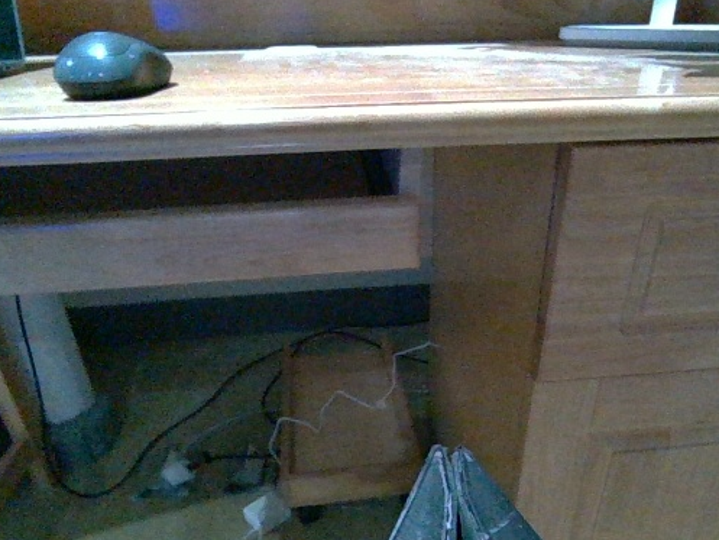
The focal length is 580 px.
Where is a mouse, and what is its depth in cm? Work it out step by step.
Pixel: (112, 62)
Opposite edges: (54, 65), (171, 65)
Size in pixels = 171 - 54 = 117 px
Physical size: about 7.8 cm
Depth = focal length * physical size / size in pixels = 580 * 7.8 / 117 = 38.7 cm
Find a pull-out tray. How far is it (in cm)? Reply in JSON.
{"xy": [180, 242], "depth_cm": 34.9}
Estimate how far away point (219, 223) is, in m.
0.35
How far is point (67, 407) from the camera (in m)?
1.05
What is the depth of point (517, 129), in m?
0.36
